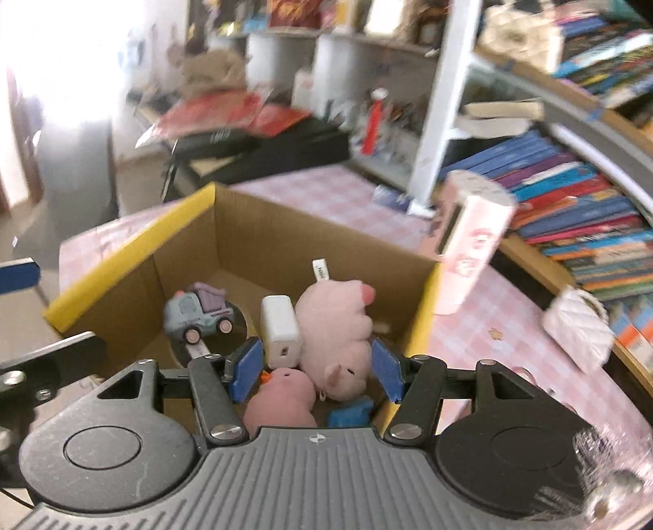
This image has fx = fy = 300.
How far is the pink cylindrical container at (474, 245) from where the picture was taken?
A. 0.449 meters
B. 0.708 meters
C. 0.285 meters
C
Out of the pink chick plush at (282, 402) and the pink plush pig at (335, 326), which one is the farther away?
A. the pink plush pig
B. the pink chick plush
A
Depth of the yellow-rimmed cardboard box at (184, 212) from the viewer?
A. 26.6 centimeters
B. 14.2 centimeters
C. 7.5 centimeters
A
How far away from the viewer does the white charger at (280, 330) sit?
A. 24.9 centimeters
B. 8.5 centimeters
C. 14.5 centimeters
A
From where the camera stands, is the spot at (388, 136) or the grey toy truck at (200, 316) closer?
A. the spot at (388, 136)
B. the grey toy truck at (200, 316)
B
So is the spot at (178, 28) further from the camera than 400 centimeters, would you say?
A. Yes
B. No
B
